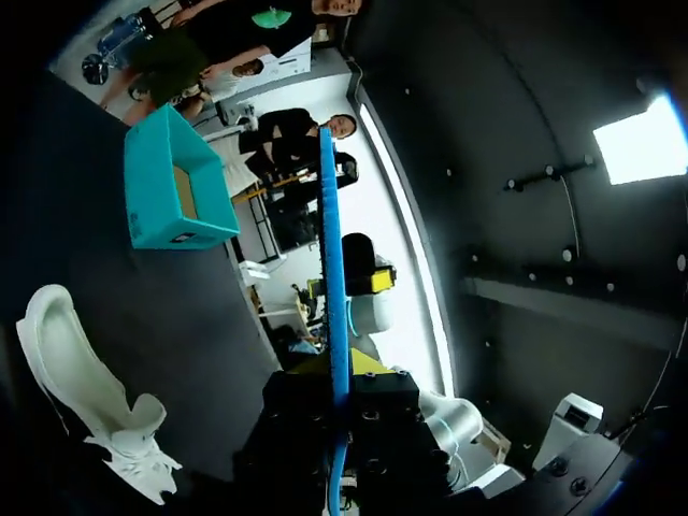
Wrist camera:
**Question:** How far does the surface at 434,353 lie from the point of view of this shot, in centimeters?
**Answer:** 350.2 cm

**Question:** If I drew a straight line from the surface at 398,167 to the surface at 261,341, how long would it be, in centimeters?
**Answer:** 287.7 cm

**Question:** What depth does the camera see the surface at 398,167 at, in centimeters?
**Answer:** 292.9 cm

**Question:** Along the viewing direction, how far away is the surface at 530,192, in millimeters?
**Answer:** 1669 mm

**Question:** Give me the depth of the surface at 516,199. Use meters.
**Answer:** 1.905 m

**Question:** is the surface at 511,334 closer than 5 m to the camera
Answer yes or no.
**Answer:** yes

